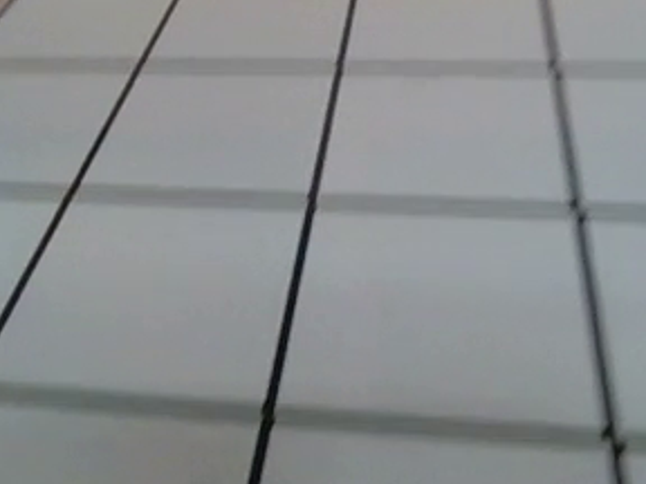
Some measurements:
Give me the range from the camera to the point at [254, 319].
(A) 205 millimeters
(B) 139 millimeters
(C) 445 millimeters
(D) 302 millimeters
D
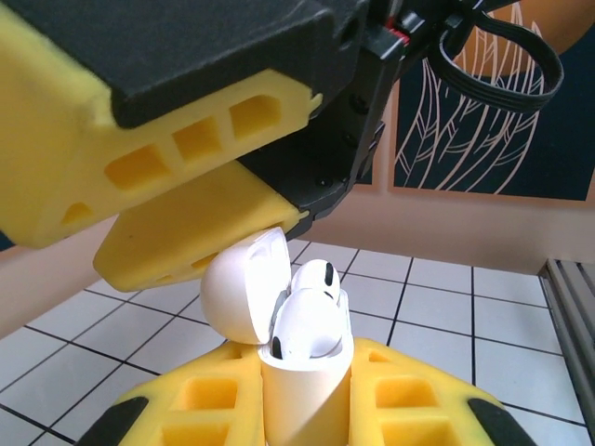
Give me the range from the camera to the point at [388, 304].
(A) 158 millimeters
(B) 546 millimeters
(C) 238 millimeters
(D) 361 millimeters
B
